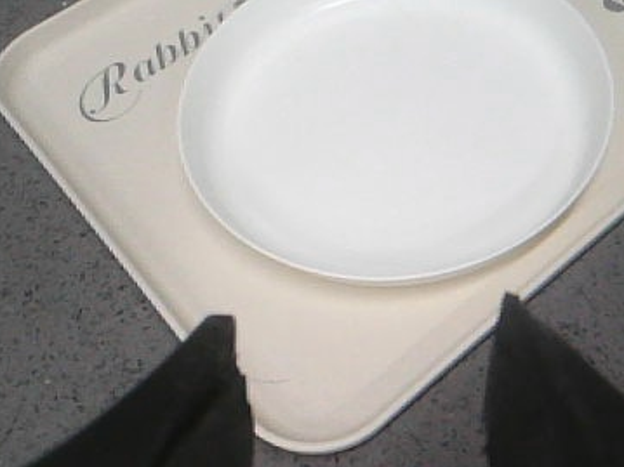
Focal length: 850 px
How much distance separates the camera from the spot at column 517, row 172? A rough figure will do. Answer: Approximately 343 mm.
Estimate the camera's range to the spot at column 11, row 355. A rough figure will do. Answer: Roughly 342 mm from the viewpoint.
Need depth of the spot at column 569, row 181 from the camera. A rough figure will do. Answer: Maybe 333 mm.
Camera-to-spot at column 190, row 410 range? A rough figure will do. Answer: I'd estimate 95 mm.
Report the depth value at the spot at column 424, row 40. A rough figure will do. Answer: Estimated at 390 mm.
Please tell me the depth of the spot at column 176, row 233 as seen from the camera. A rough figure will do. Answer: 357 mm or so.
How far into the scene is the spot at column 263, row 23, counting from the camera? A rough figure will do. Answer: 400 mm, roughly.
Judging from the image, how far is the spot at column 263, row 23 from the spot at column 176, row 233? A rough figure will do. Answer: It comes to 113 mm.
